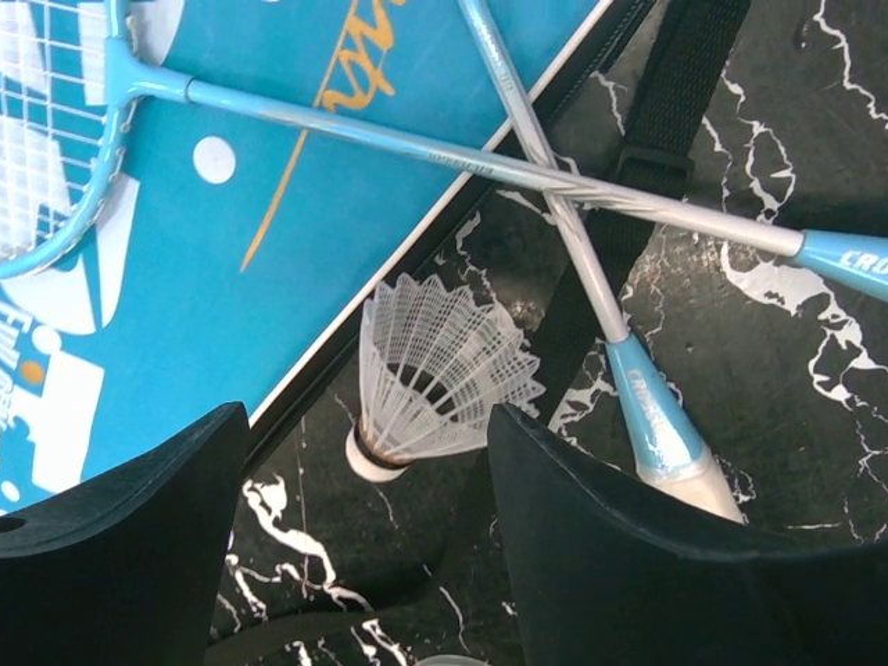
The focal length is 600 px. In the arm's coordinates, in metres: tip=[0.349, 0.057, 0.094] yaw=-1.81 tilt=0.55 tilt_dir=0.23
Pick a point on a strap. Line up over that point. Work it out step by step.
Strap: at (651, 174)
Spot straight below the gripper: (427, 317)
Error right in the picture ≈ 0.067 m
Error up in the picture ≈ 0.052 m
Picture right, in the arm's axes = (cos(yaw), sin(yaw)) = (cos(-1.81), sin(-1.81)) = (-0.237, -0.972)
Picture up, in the arm's axes = (-sin(yaw), cos(yaw)) = (0.972, -0.237)
Move = error right · picture right + error up · picture up = 0.067 · (-0.237, -0.972) + 0.052 · (0.972, -0.237) = (0.035, -0.077) m
Target = tip + move = (0.349, 0.057) + (0.035, -0.077) = (0.384, -0.020) m
Length of the move = √(0.035² + (-0.077)²) = 0.085 m
Lined up before moving (within 0.02 m)? 0.085 ≥ 0.02, so no
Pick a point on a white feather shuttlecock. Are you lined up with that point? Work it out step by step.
White feather shuttlecock: at (447, 364)
Spot straight below the gripper: (427, 317)
Error right in the picture ≈ 0.008 m
Error up in the picture ≈ -0.020 m
Picture right, in the arm's axes = (cos(yaw), sin(yaw)) = (cos(-1.81), sin(-1.81)) = (-0.237, -0.972)
Picture up, in the arm's axes = (-sin(yaw), cos(yaw)) = (0.972, -0.237)
Move = error right · picture right + error up · picture up = 0.008 · (-0.237, -0.972) + (-0.020) · (0.972, -0.237) = (-0.021, -0.003) m
Target = tip + move = (0.349, 0.057) + (-0.021, -0.003) = (0.328, 0.054) m
Length of the move = √((-0.021)² + (-0.003)²) = 0.021 m
Lined up (within 0.02 m)? 0.021 ≥ 0.02, so no
